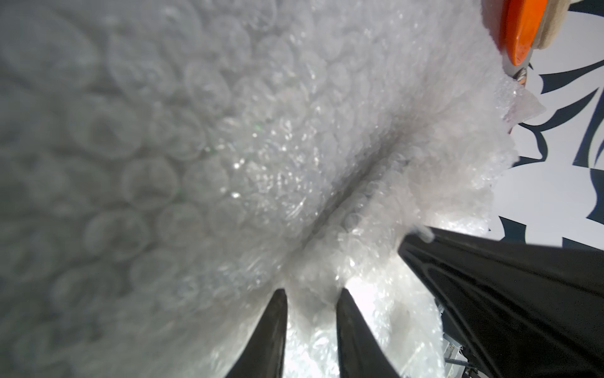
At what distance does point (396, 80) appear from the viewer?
0.109 metres

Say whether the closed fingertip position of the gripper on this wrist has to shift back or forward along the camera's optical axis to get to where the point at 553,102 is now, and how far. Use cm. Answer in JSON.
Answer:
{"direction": "forward", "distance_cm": 41.7}

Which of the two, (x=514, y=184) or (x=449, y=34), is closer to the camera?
(x=449, y=34)

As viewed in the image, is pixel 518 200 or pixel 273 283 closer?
pixel 273 283

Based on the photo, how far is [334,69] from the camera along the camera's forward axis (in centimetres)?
7.7

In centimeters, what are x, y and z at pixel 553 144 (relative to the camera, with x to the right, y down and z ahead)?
(62.2, -9.3, 52.4)

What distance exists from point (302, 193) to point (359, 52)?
0.057 meters

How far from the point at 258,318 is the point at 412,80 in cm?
14.0

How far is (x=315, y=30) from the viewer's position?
0.068m

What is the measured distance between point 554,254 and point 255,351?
0.337 feet

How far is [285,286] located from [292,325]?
15mm

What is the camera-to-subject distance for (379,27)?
89 mm

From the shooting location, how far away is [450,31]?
0.138m

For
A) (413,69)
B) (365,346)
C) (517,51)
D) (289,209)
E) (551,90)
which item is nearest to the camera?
(365,346)

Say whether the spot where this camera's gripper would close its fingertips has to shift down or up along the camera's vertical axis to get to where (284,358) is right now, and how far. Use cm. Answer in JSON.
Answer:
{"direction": "down", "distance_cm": 1.9}

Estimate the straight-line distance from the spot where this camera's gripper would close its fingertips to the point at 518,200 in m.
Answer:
0.773

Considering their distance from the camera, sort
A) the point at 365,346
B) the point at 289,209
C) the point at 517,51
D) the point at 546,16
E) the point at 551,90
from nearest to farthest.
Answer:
the point at 365,346
the point at 289,209
the point at 517,51
the point at 546,16
the point at 551,90

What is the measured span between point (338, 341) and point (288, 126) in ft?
0.256

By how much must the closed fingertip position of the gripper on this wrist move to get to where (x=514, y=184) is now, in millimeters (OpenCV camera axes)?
(587, -50, 492)

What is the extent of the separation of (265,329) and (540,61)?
81.5 centimetres

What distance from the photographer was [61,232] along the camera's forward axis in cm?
4.8

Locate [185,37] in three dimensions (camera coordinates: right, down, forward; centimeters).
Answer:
(-2.9, -3.4, 5.2)

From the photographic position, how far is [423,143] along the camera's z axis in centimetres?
13.2

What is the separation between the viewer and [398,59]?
10.5 centimetres

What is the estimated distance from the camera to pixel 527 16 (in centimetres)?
26.5

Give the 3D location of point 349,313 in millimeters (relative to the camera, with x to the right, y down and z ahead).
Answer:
(17, 44, 77)
